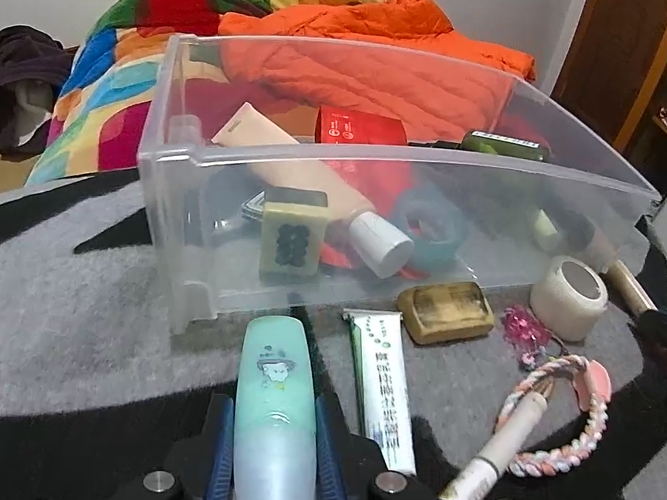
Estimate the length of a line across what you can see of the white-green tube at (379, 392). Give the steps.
Actual span ≈ 1.7 cm
Edges: (356, 394), (407, 390)
Span in pixels = √((407 - 356)² + (394 - 390)²) = 51 px
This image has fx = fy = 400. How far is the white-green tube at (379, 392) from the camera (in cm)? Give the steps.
Depth = focal length · actual span / span in pixels = 400 · 1.7 / 51 = 13.3 cm
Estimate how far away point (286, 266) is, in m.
0.14
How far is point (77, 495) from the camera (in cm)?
10.4
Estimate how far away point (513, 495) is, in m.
0.11
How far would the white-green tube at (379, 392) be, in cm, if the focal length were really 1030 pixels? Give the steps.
Depth = focal length · actual span / span in pixels = 1030 · 1.7 / 51 = 34.3 cm
